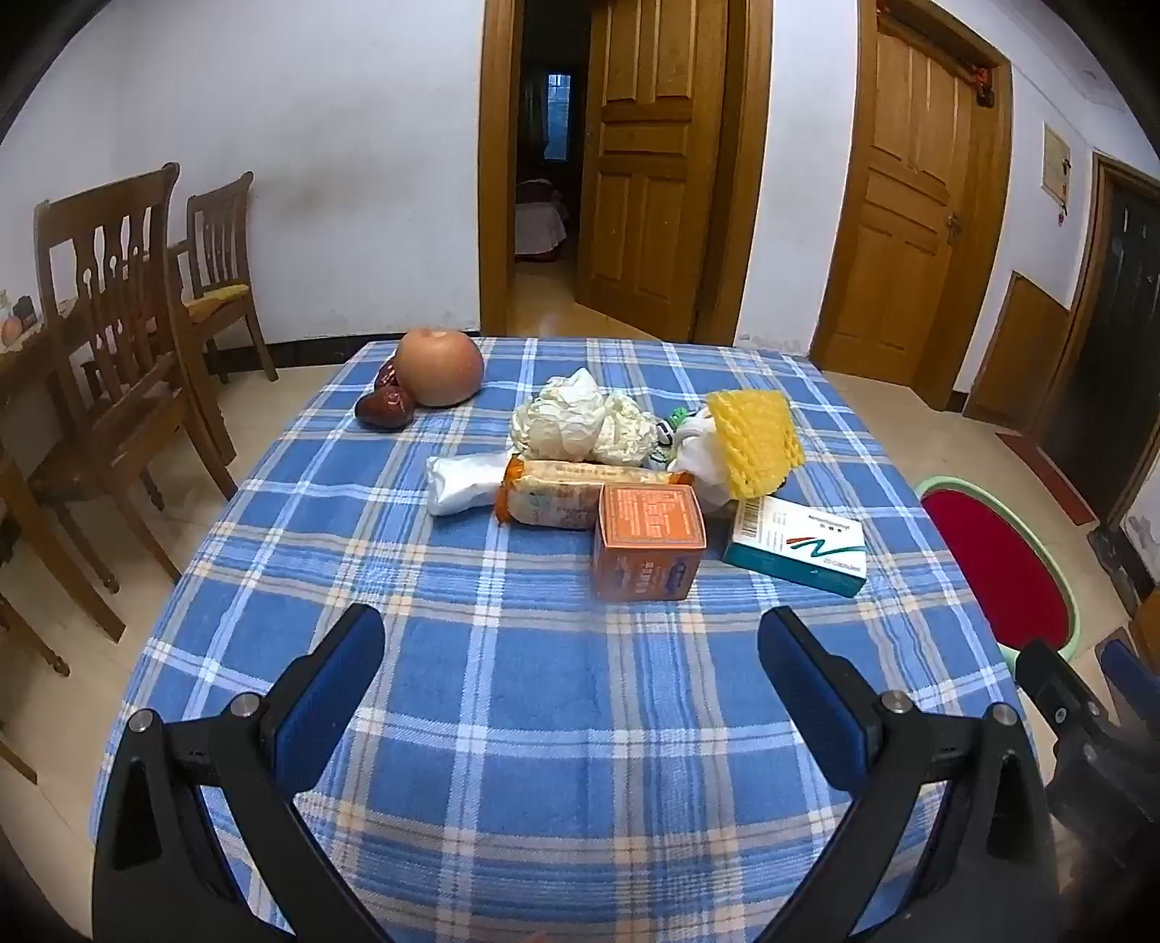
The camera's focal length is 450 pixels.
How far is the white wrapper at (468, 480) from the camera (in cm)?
26.3
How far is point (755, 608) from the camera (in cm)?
22.2
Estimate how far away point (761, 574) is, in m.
0.24
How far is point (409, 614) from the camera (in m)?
0.21
